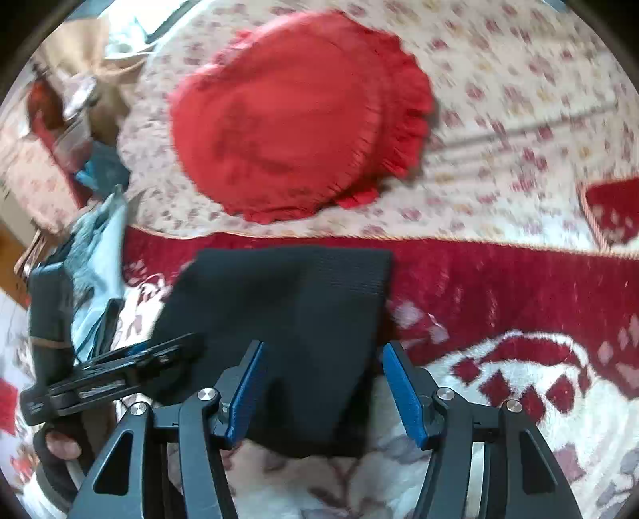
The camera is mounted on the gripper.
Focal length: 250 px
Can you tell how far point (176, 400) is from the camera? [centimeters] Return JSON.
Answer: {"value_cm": 15.3}
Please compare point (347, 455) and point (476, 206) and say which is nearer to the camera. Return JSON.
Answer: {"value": "point (347, 455)"}
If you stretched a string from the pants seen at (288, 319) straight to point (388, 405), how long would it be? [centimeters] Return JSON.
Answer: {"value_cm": 8.6}
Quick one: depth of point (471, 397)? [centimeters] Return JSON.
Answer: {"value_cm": 12.4}
